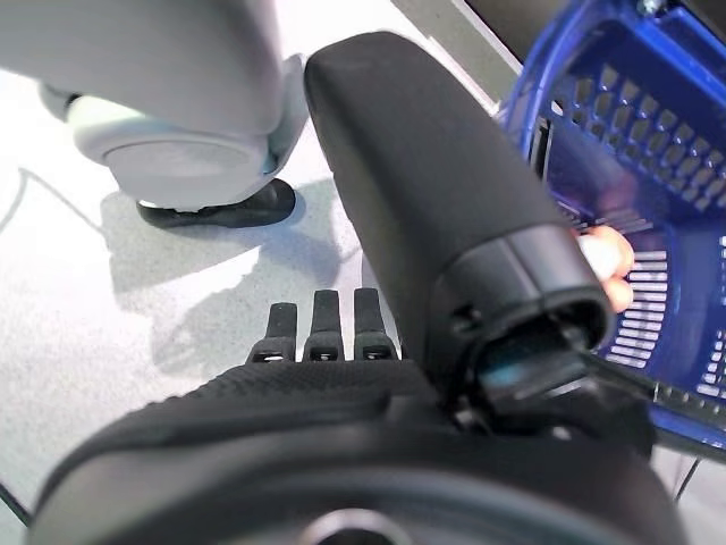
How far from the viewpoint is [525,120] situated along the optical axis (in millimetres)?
215

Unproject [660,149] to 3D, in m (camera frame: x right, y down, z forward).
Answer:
(0.320, -0.124, 0.363)

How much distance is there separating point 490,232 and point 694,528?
1.110m

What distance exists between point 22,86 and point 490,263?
23.36 inches

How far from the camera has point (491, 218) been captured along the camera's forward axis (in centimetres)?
5.7

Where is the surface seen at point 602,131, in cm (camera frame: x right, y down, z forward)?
(25.4, -14.1, 36.0)

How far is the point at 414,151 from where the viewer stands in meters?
0.066

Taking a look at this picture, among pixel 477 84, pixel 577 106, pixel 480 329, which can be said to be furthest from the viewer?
pixel 477 84

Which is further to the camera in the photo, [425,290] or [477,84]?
[477,84]

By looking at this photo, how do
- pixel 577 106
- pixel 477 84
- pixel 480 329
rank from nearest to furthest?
pixel 480 329, pixel 577 106, pixel 477 84

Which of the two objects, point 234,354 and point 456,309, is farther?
point 234,354

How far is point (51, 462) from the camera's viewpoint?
1.295 feet

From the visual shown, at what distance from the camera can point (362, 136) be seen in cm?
7.2

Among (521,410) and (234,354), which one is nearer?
(521,410)

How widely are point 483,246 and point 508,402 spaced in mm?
26

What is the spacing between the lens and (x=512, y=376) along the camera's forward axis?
0.057 meters

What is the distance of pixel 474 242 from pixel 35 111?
570 millimetres

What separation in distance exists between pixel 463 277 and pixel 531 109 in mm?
212

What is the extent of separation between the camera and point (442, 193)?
0.061 m

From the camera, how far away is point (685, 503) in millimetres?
702

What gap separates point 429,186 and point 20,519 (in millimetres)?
572

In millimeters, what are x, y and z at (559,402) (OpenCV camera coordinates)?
(32, 22, 55)

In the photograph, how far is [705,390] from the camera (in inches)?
15.60
